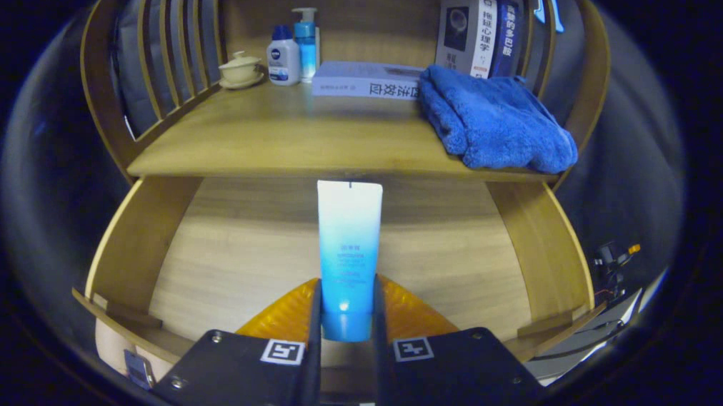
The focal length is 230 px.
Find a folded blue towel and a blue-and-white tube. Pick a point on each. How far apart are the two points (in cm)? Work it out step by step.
Folded blue towel: at (493, 120), depth ~ 16.7 cm
Blue-and-white tube: at (348, 242), depth ~ 12.4 cm
Offset in the image plane ~ 16.4 cm
Depth offset = 16.7 - 12.4 = 4.3 cm
Total distance = sqrt(offset in the image plane**2 + depth offset**2) = sqrt(16.4**2 + 4.3**2) = 17.0 cm
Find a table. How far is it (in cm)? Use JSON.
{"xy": [286, 134], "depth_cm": 23.1}
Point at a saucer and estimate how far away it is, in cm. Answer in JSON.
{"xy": [242, 85], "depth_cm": 35.7}
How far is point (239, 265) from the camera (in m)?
0.241
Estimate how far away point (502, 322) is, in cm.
18.5
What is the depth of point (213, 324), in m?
0.183
